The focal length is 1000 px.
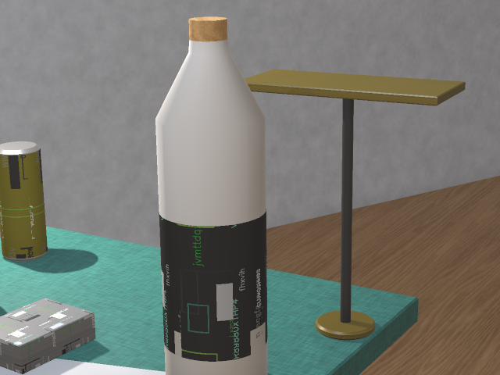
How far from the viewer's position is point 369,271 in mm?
3416

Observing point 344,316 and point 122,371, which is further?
point 344,316

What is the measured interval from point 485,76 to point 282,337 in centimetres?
365.2

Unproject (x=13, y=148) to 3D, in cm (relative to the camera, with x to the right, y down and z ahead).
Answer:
(-27.0, -4.4, 114.5)

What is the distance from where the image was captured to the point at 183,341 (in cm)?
81.7

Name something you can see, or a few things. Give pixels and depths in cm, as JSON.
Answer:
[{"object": "bottle", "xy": [212, 213], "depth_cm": 77.9}, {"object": "can", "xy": [22, 202], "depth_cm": 115.2}]

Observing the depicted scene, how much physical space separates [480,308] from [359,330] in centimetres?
223.7

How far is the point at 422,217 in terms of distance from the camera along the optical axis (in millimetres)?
4000

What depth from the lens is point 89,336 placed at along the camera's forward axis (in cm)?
94.8

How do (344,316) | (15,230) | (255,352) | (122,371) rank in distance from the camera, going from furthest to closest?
1. (15,230)
2. (344,316)
3. (122,371)
4. (255,352)

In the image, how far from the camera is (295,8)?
3743 mm

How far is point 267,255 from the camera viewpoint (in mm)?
3584

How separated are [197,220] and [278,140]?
305.7 cm

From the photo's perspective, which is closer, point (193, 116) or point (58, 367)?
point (193, 116)

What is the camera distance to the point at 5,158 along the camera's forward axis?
3.733 feet

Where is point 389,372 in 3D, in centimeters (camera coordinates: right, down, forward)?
(37.2, 49.3, 267.3)

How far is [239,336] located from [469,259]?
2.816m

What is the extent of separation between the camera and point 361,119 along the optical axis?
404.7 cm
